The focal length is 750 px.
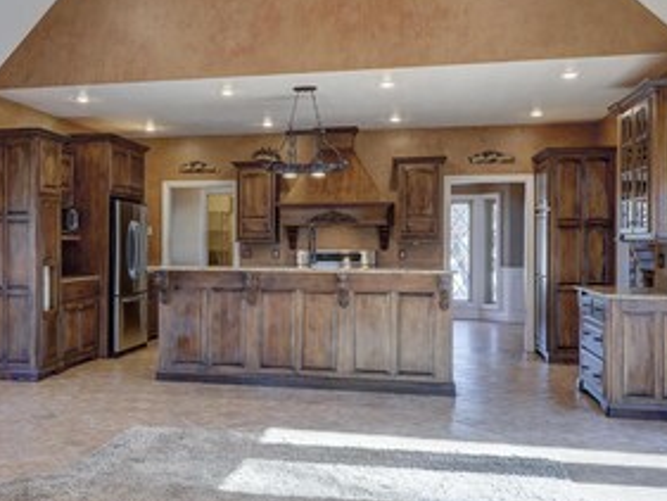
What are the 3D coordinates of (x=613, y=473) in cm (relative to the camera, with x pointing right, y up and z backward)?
(160, -129, -459)

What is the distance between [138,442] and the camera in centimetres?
486

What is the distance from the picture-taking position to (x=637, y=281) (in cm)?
739

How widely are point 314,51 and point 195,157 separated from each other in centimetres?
432

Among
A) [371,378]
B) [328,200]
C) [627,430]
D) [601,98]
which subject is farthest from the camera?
[328,200]

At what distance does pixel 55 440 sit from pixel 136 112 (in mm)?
4534

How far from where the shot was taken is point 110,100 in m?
7.59

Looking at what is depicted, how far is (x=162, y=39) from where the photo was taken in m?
6.57

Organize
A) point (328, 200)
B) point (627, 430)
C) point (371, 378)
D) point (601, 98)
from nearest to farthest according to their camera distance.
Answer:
1. point (627, 430)
2. point (371, 378)
3. point (601, 98)
4. point (328, 200)

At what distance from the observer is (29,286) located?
6.95 metres

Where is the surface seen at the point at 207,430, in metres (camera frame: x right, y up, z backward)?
(-0.91, -1.28, -5.25)

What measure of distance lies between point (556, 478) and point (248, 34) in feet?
14.0

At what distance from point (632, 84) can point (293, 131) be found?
402 centimetres

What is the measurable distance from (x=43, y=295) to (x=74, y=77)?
2135 millimetres

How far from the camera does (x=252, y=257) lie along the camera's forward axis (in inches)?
399

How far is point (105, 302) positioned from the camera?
8.45m

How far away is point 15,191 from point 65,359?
182cm

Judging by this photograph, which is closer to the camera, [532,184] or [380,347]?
[380,347]

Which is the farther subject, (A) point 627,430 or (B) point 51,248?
(B) point 51,248

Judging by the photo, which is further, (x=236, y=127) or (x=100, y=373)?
(x=236, y=127)

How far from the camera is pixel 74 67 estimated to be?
6.73 m

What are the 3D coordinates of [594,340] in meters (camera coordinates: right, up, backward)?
(2.12, -0.74, -6.51)

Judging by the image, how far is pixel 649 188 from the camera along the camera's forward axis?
6150 mm
